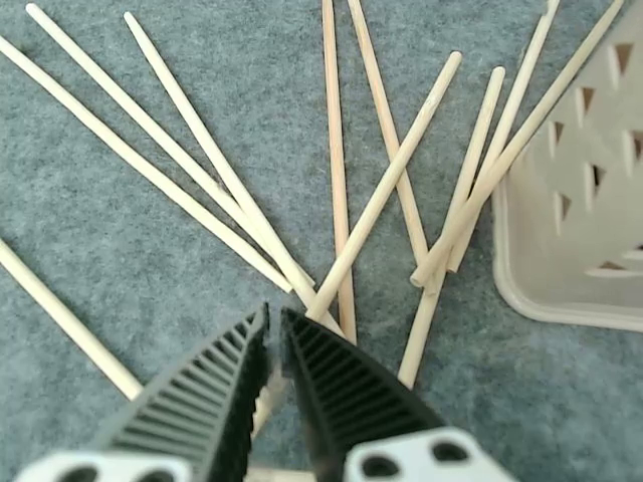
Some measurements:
<question>Is the loose chopsticks at 384,187 in front of the spot at 350,376, as seen from the camera? Answer yes or no. (Use 'not visible' if it's out of view.)</question>
<answer>no</answer>
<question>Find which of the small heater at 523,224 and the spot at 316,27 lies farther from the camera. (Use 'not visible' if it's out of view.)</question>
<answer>not visible</answer>
